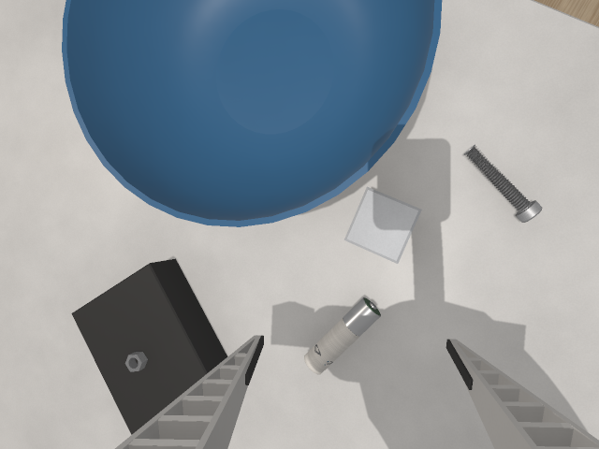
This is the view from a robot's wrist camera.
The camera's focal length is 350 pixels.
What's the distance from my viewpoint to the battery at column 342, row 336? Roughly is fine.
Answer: Maybe 196mm.
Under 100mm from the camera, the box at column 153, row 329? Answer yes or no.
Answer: no
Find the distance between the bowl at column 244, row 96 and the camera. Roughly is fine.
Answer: Roughly 223mm from the viewpoint.
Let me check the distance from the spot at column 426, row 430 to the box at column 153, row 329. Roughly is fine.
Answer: Around 168mm, point to point.
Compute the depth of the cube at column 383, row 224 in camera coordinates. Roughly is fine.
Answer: It's roughly 174mm from the lens.
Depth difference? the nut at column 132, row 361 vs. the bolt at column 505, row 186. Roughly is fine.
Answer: Looks like 43mm.
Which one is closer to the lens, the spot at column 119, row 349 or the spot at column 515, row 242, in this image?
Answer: The spot at column 515, row 242 is closer to the camera.
